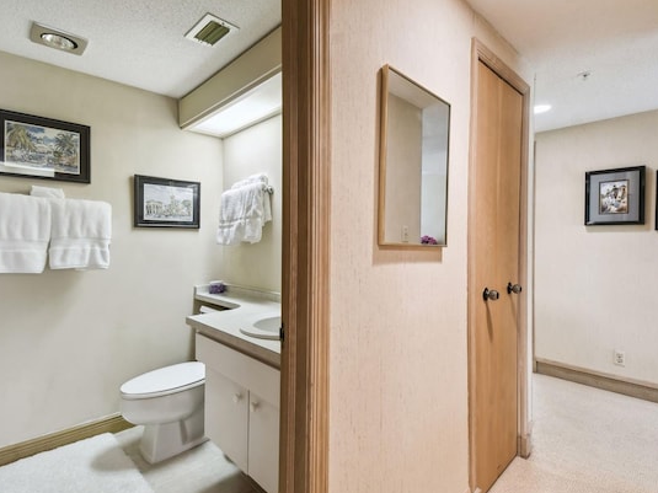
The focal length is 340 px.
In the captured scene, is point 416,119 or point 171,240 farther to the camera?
point 171,240

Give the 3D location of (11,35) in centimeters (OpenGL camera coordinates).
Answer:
(-164, 110, -181)

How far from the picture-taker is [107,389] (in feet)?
7.71

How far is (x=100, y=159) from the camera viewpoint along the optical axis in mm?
2301

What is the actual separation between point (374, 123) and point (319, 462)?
3.16 ft

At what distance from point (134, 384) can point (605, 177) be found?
147 inches

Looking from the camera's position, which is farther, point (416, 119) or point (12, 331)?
point (12, 331)

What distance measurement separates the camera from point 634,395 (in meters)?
2.71

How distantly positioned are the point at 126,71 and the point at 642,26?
285 cm

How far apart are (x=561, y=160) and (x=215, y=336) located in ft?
10.6

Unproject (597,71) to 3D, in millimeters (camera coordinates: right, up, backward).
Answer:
(1632, 1063, -2022)

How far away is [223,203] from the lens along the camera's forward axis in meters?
2.66

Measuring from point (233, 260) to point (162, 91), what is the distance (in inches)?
52.6

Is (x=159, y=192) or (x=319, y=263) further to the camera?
(x=159, y=192)

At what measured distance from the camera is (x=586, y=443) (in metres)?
2.11

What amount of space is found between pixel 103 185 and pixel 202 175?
685 millimetres

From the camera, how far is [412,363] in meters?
1.21

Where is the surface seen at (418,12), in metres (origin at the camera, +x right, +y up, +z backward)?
(0.32, 0.83, -1.19)

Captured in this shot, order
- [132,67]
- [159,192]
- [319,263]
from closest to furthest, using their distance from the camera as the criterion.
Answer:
[319,263] → [132,67] → [159,192]

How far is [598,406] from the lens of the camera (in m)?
2.59

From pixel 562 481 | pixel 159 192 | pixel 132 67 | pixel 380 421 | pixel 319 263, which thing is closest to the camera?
pixel 319 263

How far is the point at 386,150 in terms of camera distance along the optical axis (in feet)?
3.50

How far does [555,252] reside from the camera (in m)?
3.10
